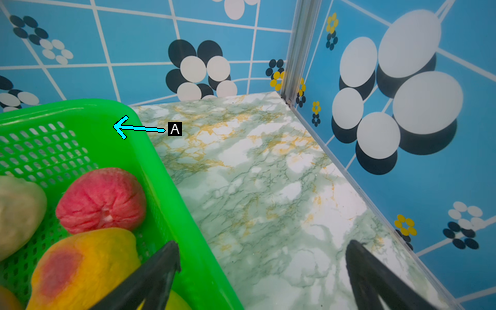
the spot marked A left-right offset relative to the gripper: 7.1 inches left
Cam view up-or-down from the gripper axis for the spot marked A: up
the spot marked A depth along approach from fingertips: 5.7 inches
